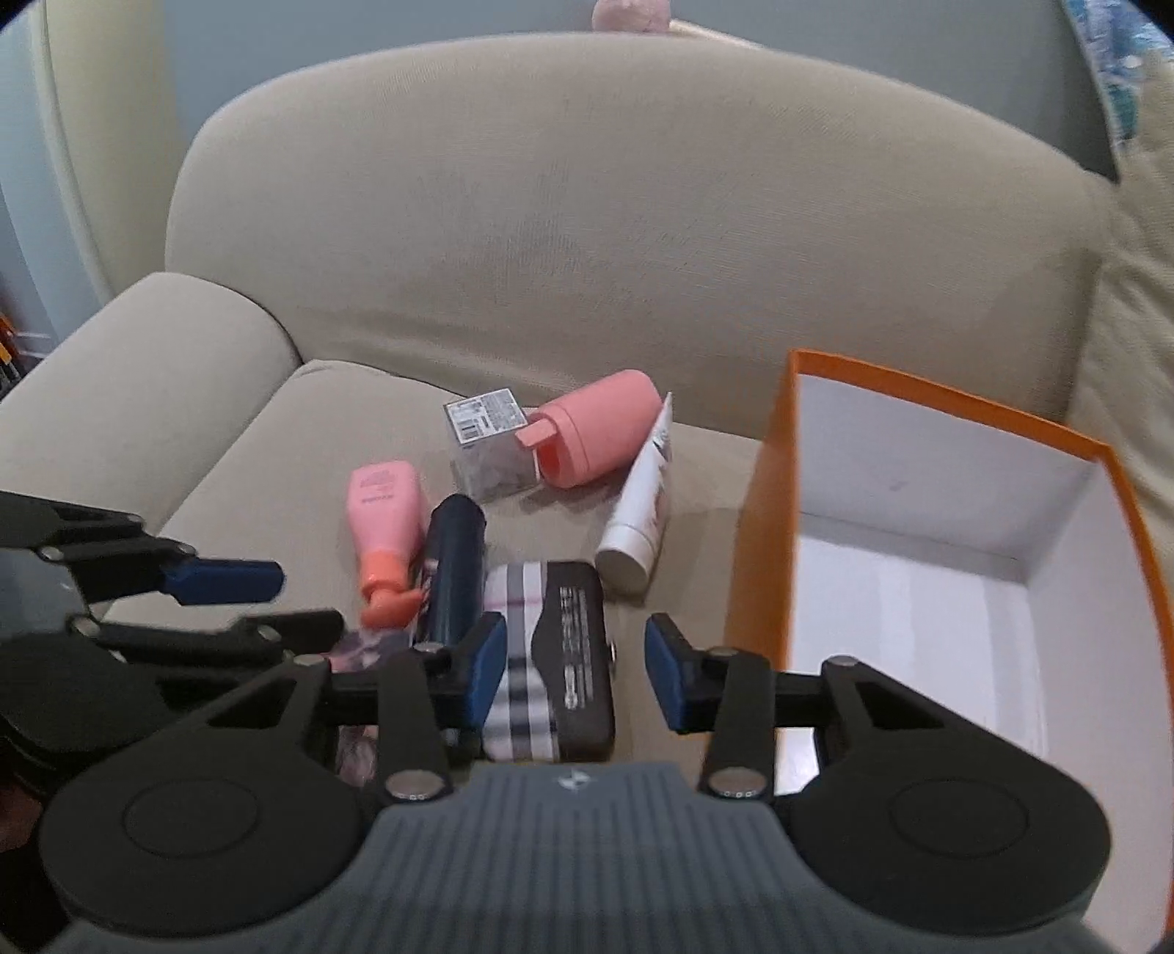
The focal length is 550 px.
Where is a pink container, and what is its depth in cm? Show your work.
Position in the image: (588, 432)
Edge pixels: (536, 456), (662, 401)
Apparent size = sqrt((662 - 536)^2 + (456 - 401)^2) = 137 px
Real size ≈ 7.8 cm
Depth = focal length * real size / apparent size = 550 * 7.8 / 137 = 31.3 cm
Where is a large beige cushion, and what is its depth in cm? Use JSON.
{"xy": [275, 498], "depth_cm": 33.1}
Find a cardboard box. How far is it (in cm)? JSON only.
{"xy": [947, 538], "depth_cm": 28.3}
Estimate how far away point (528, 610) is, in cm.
24.6
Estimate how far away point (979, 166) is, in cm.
25.1
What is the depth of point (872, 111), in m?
0.262
